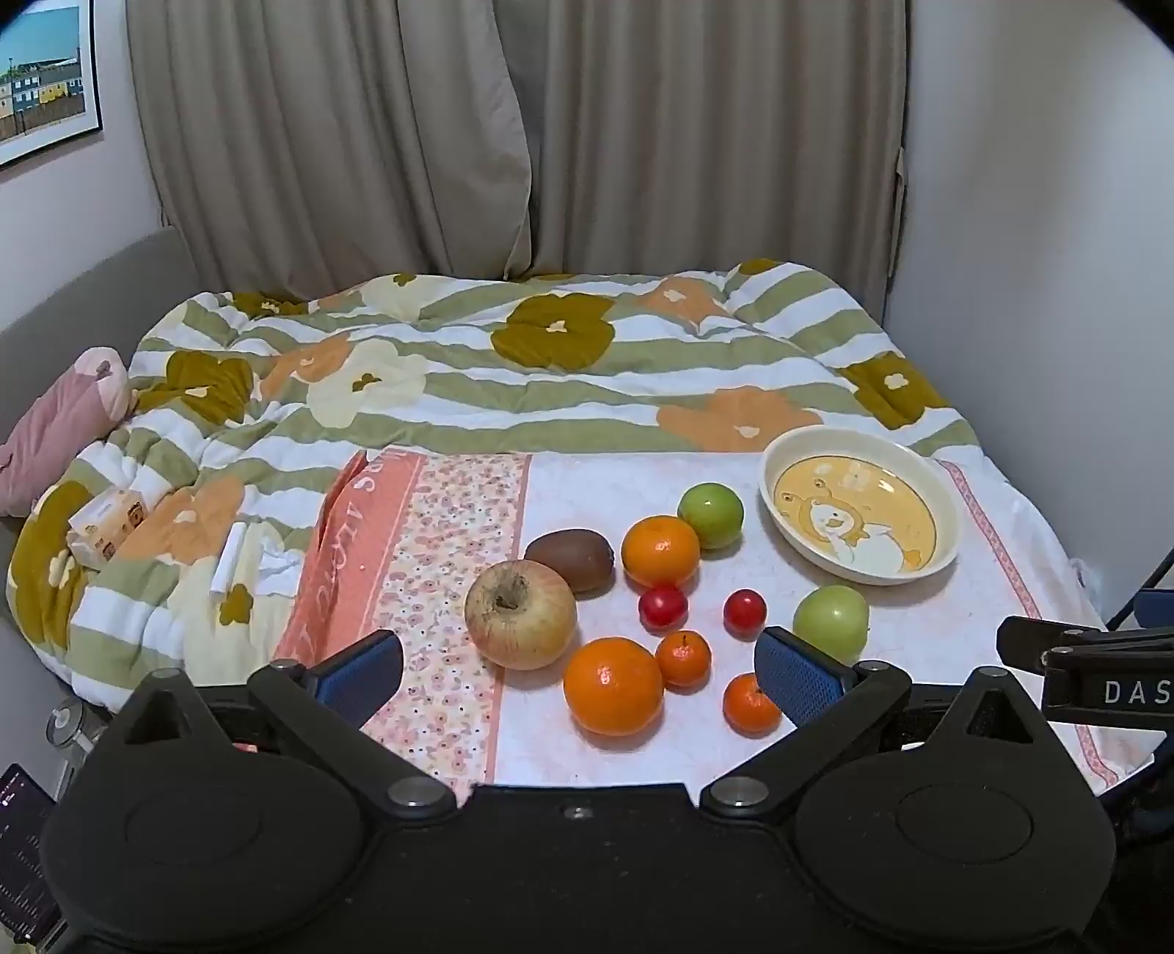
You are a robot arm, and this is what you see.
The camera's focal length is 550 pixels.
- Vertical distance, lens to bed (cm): 32.8
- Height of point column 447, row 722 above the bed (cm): 0.0
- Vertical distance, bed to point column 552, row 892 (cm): 26.9
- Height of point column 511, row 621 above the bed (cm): 5.4
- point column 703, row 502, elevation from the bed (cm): 4.3
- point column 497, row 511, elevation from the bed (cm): 0.0
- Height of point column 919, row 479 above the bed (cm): 1.9
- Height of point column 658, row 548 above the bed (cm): 3.8
